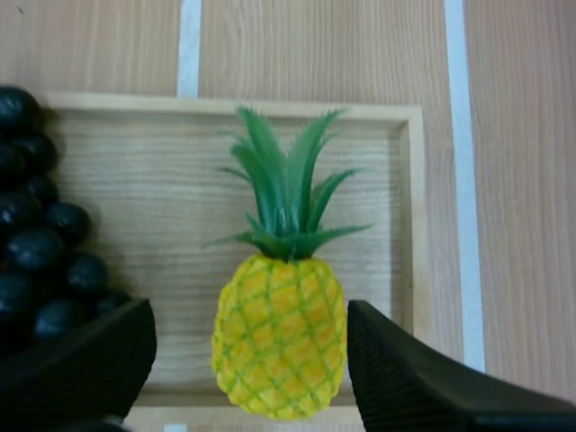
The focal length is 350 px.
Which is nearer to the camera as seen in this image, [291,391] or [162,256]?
[291,391]

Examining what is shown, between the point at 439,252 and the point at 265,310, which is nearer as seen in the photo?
the point at 265,310

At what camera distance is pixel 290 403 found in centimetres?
13.0

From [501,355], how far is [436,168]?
0.373 feet

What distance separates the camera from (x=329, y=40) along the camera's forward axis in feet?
0.697

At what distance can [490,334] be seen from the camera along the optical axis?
7.79 inches

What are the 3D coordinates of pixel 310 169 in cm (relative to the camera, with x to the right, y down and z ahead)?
(0.9, -2.2, 15.1)

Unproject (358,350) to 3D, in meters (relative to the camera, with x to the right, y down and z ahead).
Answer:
(0.020, 0.039, 0.102)

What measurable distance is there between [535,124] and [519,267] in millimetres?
88

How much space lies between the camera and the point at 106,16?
209 mm

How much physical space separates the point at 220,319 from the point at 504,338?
16.3 centimetres

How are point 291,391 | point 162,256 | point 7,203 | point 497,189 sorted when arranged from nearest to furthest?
point 291,391 → point 7,203 → point 162,256 → point 497,189

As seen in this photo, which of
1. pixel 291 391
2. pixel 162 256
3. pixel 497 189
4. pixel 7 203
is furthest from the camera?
pixel 497 189

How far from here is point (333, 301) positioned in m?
0.141

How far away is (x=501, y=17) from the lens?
0.716ft

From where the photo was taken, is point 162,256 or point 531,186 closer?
point 162,256

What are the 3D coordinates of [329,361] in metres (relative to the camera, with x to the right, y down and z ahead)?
(0.015, 0.055, 0.135)

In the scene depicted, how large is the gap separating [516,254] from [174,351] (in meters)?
0.201

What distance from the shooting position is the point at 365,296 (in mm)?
189

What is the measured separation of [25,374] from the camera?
64 mm

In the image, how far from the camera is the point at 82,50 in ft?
0.675

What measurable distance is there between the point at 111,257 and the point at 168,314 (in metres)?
0.043

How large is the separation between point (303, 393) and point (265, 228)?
0.067 meters
